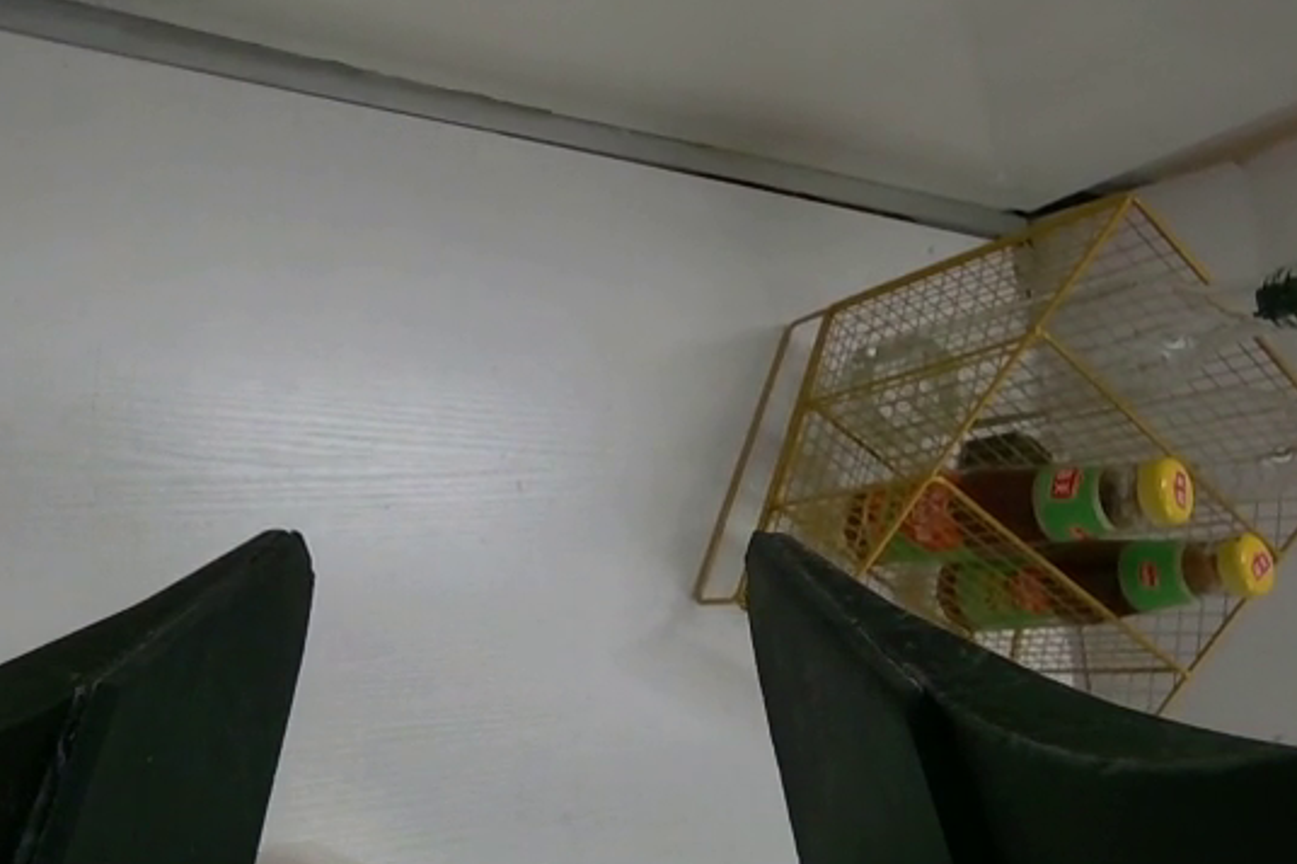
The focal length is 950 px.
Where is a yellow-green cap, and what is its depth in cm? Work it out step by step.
Position in the image: (1167, 494)
Endpoints: (1166, 458), (1166, 526)
Span in pixels = 526 − 458 = 68 px
Physical span ≈ 3.3 cm
Distance = focal length × physical span ÷ span in pixels = 950 × 3.3 ÷ 68 = 46.1 cm
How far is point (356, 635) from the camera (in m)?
0.462
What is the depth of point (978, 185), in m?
0.781
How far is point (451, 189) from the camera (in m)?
0.532
